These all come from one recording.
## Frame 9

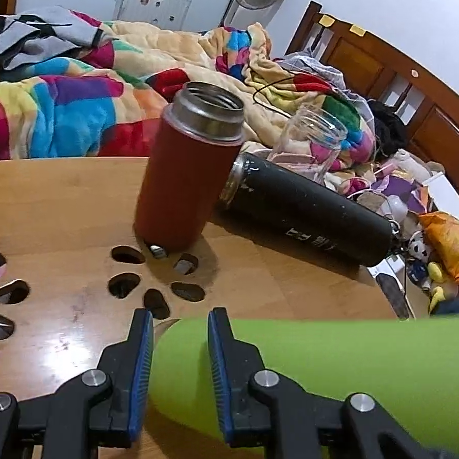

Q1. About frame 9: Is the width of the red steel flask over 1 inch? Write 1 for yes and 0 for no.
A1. 1

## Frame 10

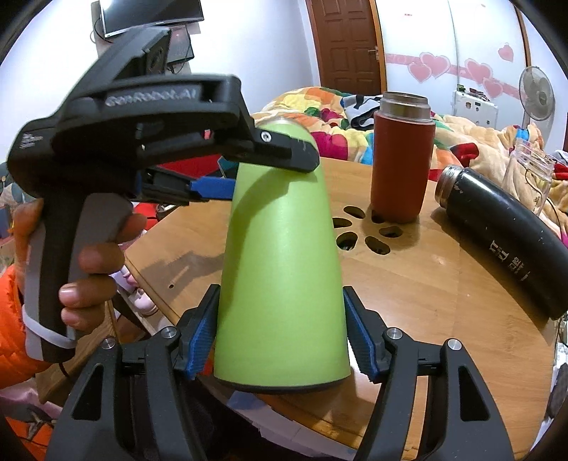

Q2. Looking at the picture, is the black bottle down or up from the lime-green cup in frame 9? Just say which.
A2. Up.

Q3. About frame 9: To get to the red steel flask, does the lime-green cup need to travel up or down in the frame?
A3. Up.

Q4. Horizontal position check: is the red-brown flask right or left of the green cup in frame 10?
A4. Right.

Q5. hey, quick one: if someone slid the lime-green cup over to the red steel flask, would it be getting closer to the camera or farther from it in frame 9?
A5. Farther.

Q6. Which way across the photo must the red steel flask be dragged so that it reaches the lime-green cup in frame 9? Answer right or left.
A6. Right.

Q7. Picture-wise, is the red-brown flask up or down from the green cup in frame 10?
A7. Up.

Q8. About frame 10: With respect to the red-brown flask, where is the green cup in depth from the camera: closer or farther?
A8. Closer.

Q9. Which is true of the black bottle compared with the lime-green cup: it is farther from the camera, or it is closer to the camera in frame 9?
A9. Farther.

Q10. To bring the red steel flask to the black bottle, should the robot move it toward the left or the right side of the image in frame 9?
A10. Right.

